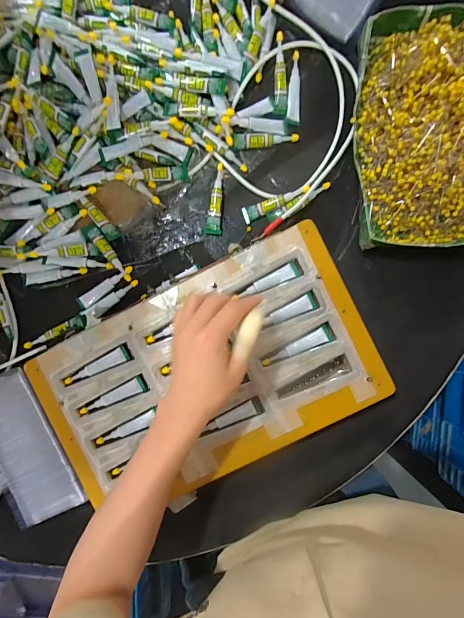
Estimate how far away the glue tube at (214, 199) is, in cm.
42.5
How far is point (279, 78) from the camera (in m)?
0.413
